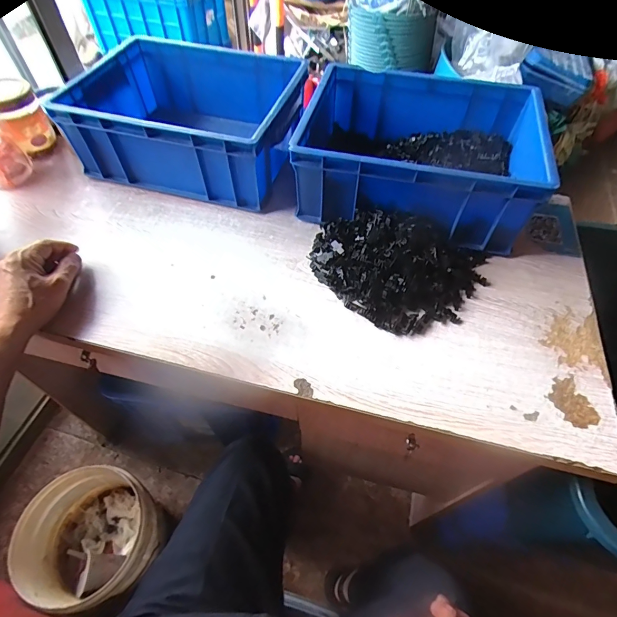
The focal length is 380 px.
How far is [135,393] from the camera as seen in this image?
3.094 feet

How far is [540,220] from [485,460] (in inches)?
15.26

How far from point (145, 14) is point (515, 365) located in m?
2.080

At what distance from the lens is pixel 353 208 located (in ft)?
1.841

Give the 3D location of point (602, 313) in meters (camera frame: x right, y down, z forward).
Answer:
(0.543, 0.010, 0.706)

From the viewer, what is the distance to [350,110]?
69.3 centimetres

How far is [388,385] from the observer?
44.9cm

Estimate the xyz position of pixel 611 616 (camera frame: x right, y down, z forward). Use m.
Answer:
(0.722, 0.732, 0.909)

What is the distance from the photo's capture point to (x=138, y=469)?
113.1 centimetres

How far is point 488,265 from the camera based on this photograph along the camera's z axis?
1.810 feet

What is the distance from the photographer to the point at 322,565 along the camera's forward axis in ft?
3.264

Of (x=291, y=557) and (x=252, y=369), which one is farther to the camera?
(x=291, y=557)

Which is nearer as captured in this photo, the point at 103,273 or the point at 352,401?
the point at 352,401

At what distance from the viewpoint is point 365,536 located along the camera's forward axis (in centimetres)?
104.2

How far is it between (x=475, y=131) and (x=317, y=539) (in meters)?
1.036

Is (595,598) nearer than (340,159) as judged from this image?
No

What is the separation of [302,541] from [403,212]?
0.912 metres

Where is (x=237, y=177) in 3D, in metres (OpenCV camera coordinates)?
(-0.105, -0.195, 0.569)

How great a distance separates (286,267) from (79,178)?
16.28 inches

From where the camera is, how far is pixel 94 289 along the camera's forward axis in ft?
1.796

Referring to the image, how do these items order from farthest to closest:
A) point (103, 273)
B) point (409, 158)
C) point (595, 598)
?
point (595, 598) > point (409, 158) > point (103, 273)

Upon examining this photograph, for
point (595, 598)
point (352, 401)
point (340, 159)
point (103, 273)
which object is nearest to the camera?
point (352, 401)

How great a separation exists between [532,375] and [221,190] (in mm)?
509
